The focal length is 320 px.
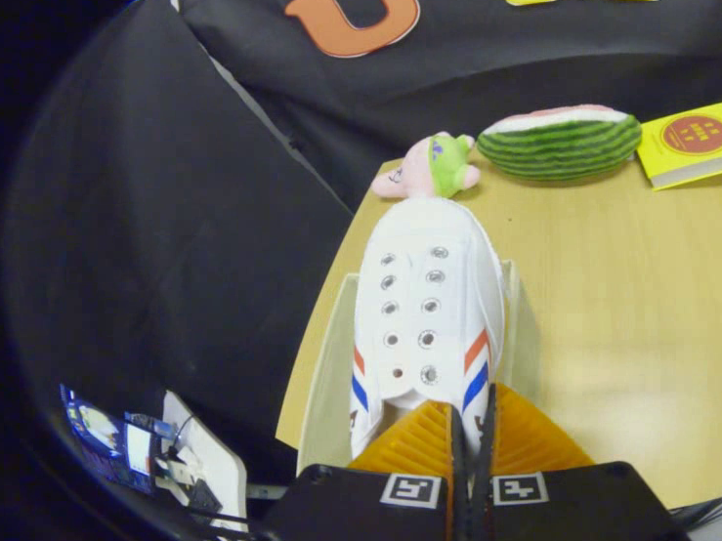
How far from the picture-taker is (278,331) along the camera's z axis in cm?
103.0

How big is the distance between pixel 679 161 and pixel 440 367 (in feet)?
1.781

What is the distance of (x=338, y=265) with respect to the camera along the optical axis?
65.8cm

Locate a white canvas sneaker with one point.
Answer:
(429, 308)

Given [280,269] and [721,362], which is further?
[280,269]

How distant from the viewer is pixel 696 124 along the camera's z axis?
0.249 m

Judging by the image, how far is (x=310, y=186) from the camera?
40.30 inches

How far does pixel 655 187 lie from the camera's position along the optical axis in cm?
33.2

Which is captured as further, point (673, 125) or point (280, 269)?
point (280, 269)

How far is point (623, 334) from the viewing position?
270 millimetres

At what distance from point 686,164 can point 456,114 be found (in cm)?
56.1

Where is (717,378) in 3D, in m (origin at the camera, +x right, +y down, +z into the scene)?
(0.376, 0.156, 0.152)

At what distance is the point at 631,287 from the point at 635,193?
21.8 centimetres

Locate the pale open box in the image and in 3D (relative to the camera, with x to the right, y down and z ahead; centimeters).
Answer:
(325,366), at (-4.1, 11.0, 30.8)

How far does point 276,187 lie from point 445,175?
0.609 metres

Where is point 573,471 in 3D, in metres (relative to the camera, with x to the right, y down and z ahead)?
(0.050, 0.065, 0.053)

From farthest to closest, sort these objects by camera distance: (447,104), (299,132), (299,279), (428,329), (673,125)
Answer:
(299,279)
(299,132)
(447,104)
(673,125)
(428,329)

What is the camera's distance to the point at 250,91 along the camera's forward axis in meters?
0.784

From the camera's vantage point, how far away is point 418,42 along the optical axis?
535mm
